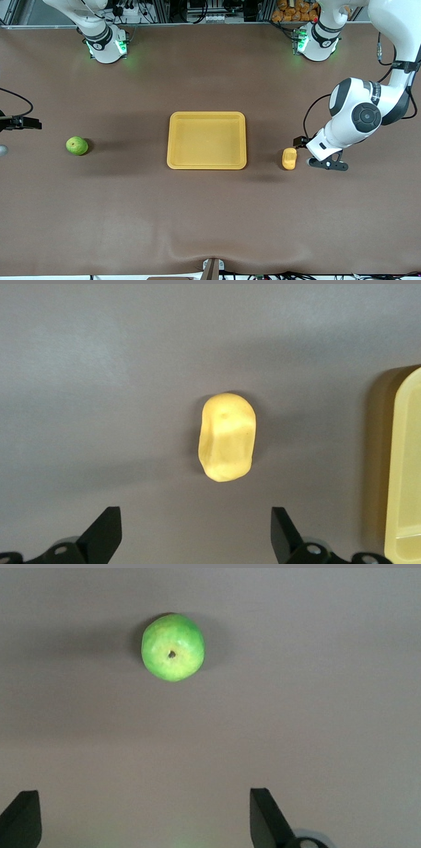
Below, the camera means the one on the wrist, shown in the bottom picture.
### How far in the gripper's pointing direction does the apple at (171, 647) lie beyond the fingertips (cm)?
That'd be 25.1 cm.

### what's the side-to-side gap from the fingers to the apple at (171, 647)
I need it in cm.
Close to 1.7 cm to the right.

